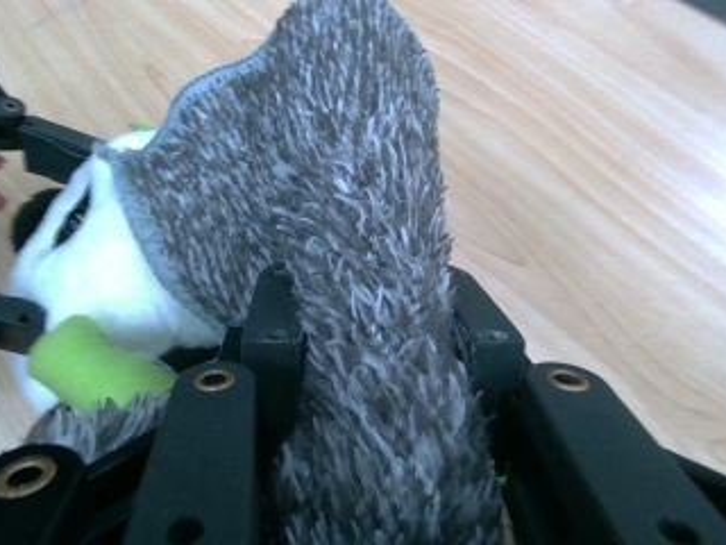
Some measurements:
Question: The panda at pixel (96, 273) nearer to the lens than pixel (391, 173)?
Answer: No

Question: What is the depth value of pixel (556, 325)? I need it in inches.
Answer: About 8.8 in

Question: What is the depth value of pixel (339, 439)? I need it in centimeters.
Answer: About 6.9 cm

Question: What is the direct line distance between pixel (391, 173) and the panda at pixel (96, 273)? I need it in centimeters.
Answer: About 8.2 cm

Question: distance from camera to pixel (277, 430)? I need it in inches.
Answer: About 2.9 in

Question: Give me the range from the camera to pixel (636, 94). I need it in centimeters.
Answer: About 27.1 cm

